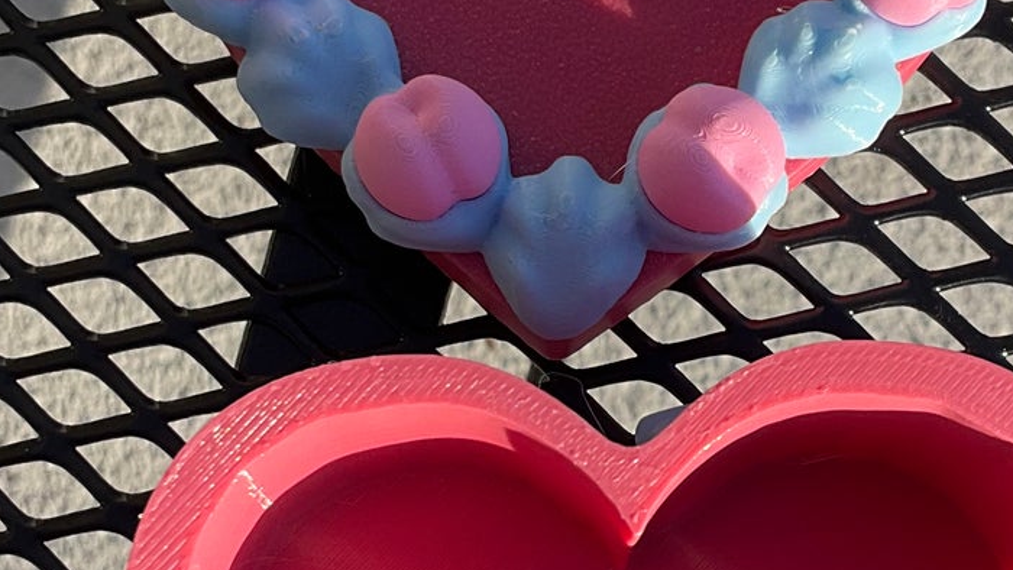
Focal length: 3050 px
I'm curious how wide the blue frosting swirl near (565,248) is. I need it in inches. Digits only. 0.6
